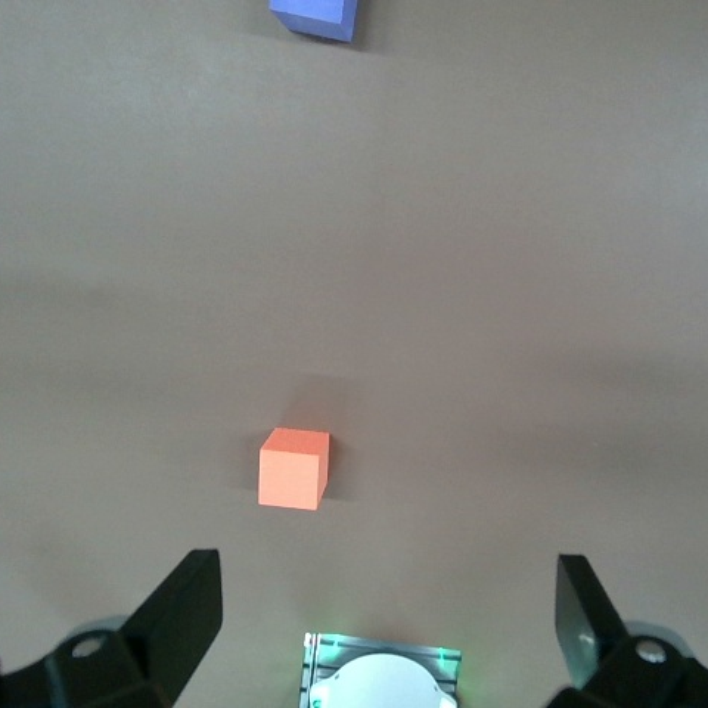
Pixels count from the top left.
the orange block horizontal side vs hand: Left
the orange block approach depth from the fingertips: 40.2 centimetres
